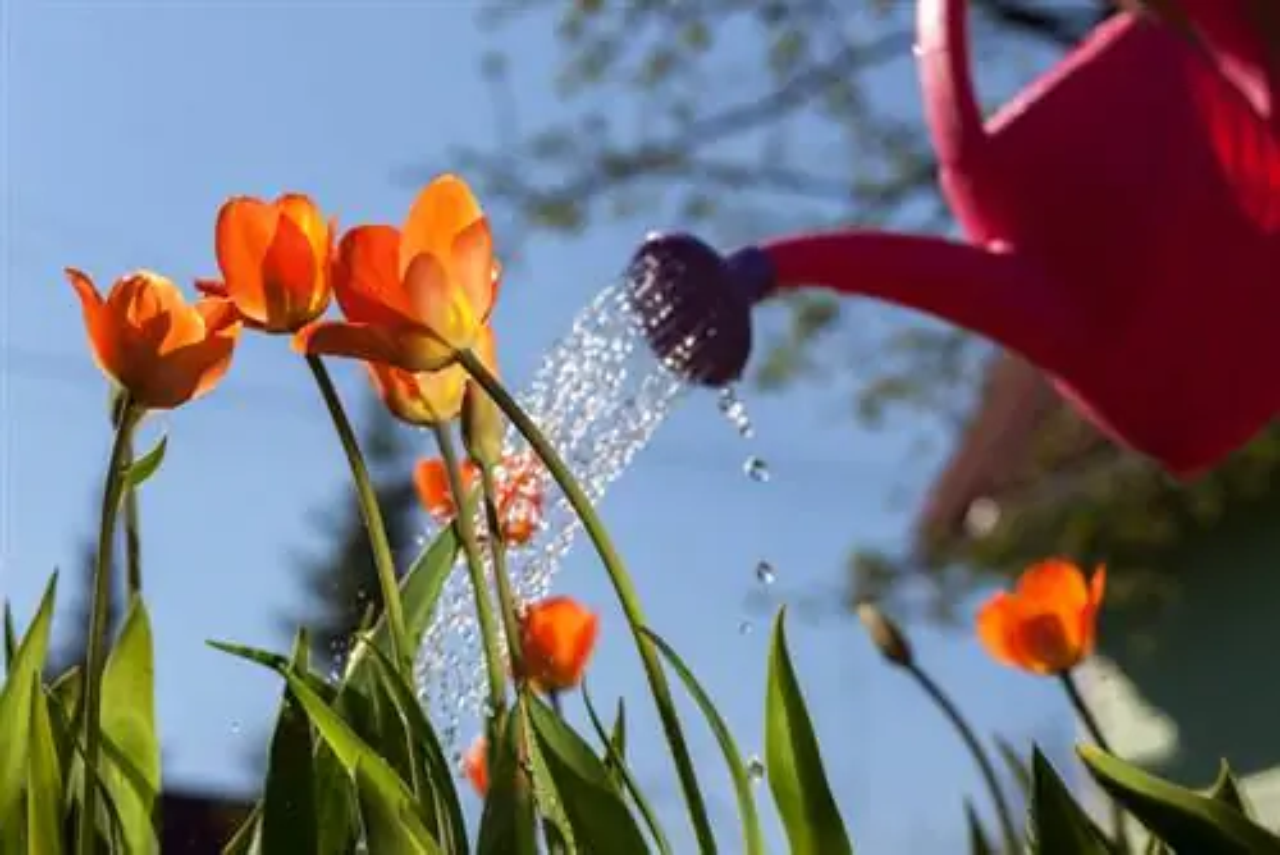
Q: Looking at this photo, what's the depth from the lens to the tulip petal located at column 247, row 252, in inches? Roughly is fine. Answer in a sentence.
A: The tulip petal located at column 247, row 252 lies at roughly 49 inches from the camera.
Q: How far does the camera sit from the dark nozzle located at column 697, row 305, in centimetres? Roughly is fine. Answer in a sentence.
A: Seen from the camera, the dark nozzle located at column 697, row 305 lies at a depth of 153 centimetres.
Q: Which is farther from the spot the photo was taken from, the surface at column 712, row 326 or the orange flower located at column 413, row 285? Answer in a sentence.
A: Of the surface at column 712, row 326 and the orange flower located at column 413, row 285, the one sitting further away is the surface at column 712, row 326.
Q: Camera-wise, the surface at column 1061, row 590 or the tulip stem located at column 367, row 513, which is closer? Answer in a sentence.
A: Of the surface at column 1061, row 590 and the tulip stem located at column 367, row 513, nearest the camera position is the tulip stem located at column 367, row 513.
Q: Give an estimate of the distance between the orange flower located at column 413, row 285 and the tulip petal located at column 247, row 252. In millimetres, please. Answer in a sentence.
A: Going straight from the orange flower located at column 413, row 285 to the tulip petal located at column 247, row 252 covers 66 millimetres.
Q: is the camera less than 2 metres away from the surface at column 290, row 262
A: yes
